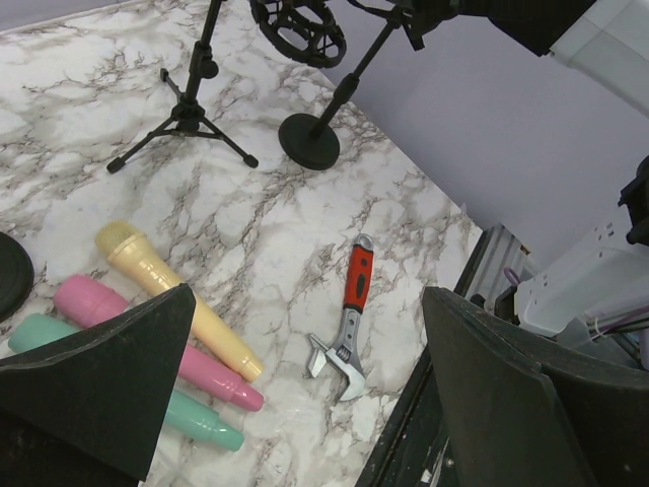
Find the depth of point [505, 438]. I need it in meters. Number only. 0.083
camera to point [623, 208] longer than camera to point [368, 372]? No.
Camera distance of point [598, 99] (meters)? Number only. 0.610
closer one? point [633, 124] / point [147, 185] point [147, 185]
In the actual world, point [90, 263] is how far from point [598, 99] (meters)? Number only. 0.748
